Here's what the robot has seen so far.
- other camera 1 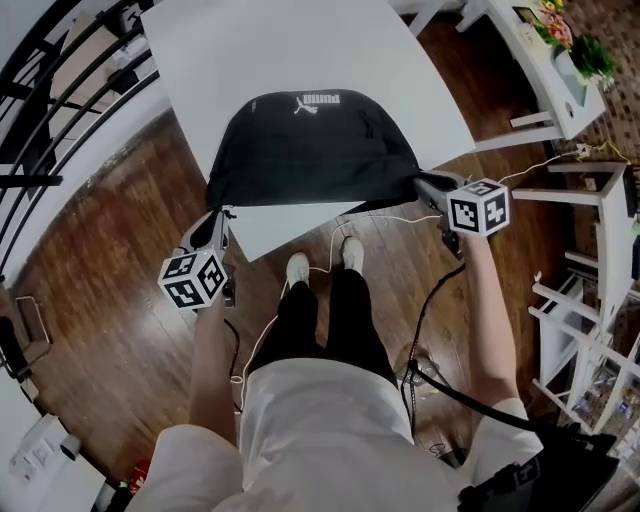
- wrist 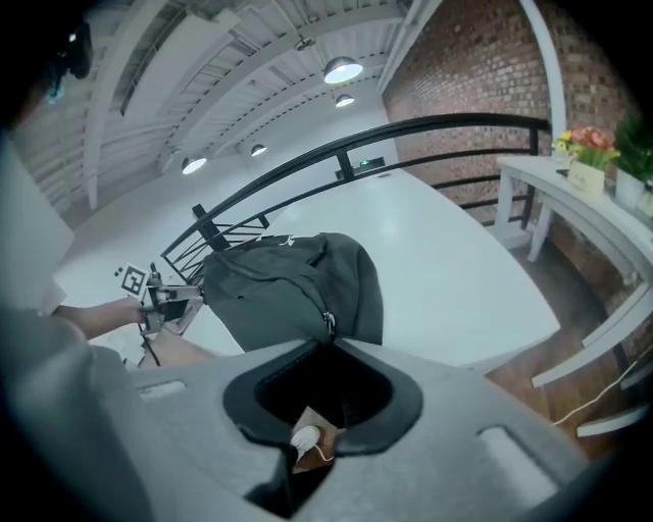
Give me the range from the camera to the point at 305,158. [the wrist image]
~0.78 metres
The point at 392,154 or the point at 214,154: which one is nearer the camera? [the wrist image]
the point at 214,154
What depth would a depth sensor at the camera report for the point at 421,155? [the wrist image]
~2.85 metres
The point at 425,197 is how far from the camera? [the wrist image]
~0.34 metres
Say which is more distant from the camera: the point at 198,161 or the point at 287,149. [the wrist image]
the point at 287,149
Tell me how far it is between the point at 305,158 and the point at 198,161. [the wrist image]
~2.92 metres
